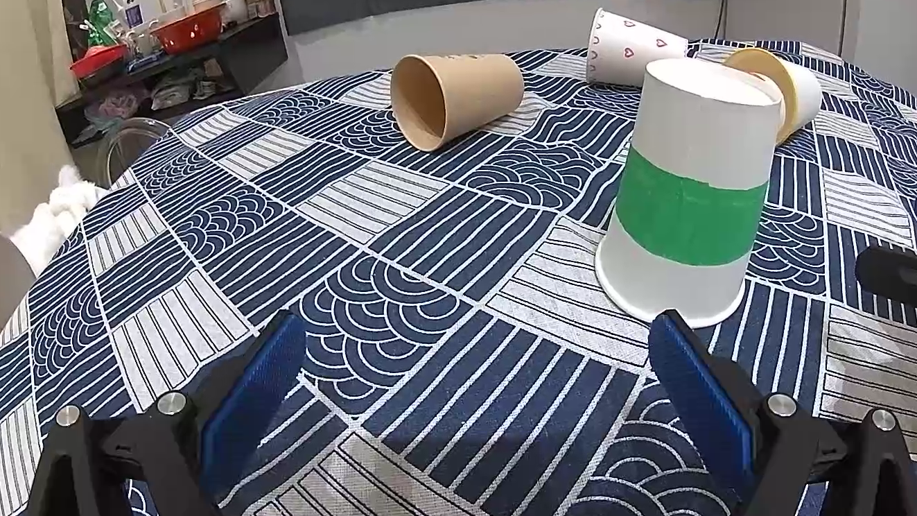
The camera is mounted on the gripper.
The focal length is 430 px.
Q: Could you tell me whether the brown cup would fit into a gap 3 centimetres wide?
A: No
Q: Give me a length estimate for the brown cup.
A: 9.9 centimetres, roughly.
